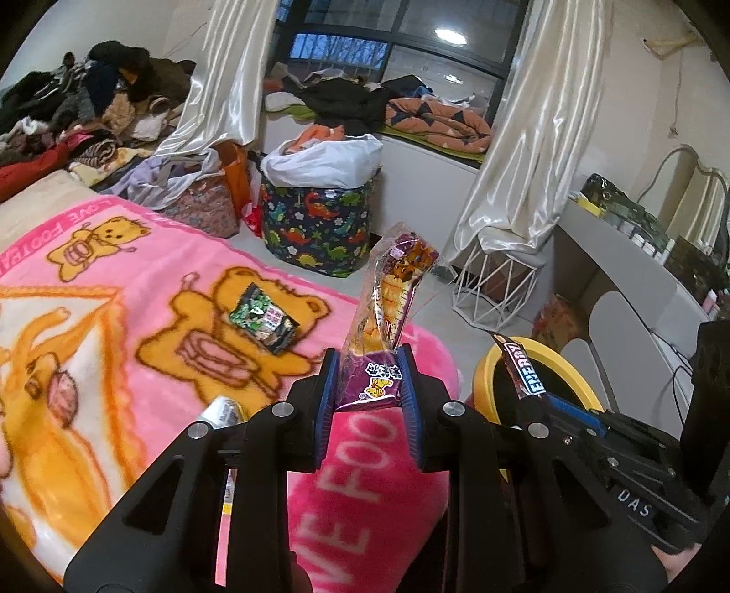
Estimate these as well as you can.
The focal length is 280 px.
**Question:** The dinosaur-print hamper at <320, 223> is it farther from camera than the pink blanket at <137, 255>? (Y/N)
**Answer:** Y

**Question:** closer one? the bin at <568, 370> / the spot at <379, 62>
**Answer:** The bin at <568, 370>

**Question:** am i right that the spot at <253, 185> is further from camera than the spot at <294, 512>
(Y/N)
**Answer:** Y

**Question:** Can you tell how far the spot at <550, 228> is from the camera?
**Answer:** Approximately 1016 mm

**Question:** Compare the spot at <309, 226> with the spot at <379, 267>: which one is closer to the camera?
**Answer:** The spot at <379, 267>

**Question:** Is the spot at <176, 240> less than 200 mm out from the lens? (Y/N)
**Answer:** N

